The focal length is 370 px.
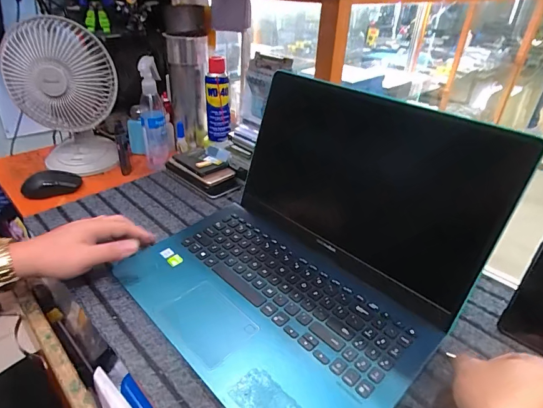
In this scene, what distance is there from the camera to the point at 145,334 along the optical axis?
421 millimetres

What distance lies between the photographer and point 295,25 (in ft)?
8.55

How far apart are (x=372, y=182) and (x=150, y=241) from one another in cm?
41.6

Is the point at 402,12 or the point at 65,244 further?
the point at 402,12

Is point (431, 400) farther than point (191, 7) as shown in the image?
No

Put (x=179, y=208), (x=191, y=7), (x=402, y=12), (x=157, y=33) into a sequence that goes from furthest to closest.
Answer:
1. (x=402, y=12)
2. (x=157, y=33)
3. (x=191, y=7)
4. (x=179, y=208)

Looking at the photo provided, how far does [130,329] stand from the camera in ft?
1.40

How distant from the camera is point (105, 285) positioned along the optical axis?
0.48 m

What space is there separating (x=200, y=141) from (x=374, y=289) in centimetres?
52.7

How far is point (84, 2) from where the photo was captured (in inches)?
32.38

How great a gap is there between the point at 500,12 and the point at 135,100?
2.19 meters

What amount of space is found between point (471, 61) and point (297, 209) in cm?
124.5

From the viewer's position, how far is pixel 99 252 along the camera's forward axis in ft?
1.47

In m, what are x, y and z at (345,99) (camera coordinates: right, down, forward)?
(0.105, -0.151, 0.535)

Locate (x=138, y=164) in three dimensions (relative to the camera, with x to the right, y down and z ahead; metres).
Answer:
(-0.308, -0.092, 0.831)

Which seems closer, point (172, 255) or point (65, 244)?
point (65, 244)

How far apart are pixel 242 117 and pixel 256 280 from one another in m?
0.39

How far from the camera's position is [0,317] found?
135.3cm

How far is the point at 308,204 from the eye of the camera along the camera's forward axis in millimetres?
751

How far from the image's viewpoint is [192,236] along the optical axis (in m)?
0.55

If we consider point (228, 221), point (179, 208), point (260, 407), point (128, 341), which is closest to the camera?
point (260, 407)

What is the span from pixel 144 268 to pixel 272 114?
0.993 ft

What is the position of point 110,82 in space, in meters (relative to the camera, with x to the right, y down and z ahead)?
(-0.323, -0.244, 0.719)
